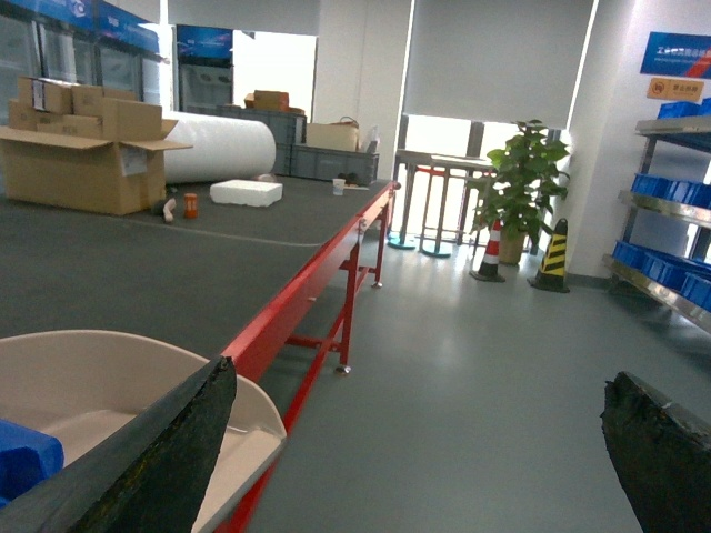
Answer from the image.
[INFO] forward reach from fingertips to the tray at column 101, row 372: 0.139 m
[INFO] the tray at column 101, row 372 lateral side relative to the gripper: left
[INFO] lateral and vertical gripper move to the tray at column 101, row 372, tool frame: left: 0.183 m and down: 0.131 m
